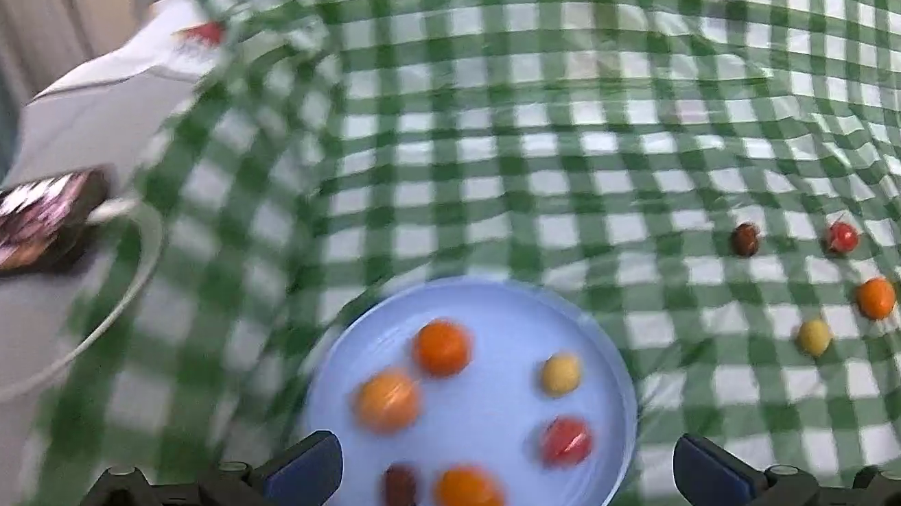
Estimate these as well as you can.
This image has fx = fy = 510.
Prompt: hey, quick one: if someone slid the brown dried fruit at (x=398, y=482) over to the green-checked cloth at (x=547, y=70), would it be getting closer to the camera or farther from it?
A: closer
B: farther
Response: B: farther

Prompt: In this image, would the brown dried fruit at (x=398, y=482) be right or left of the red fruit at (x=566, y=441)?
A: left
B: right
Response: A: left

Prompt: To get to the green-checked cloth at (x=547, y=70), must the brown dried fruit at (x=398, y=482) move right or left in the picture?
A: left
B: right
Response: B: right

Prompt: Measured from the camera's view, what's the offset of the blue plate at (x=490, y=413) from the red fruit at (x=566, y=441) in left/right, up/down and forward/back?
A: right 4.6 cm, up 1.1 cm, forward 3.2 cm
B: left 4.6 cm, up 1.1 cm, forward 3.2 cm
Response: B: left 4.6 cm, up 1.1 cm, forward 3.2 cm

Prompt: Would the red fruit at (x=566, y=441) turn out narrow enough for fingers spreading to 2 cm?
A: Yes
B: No
Response: B: No

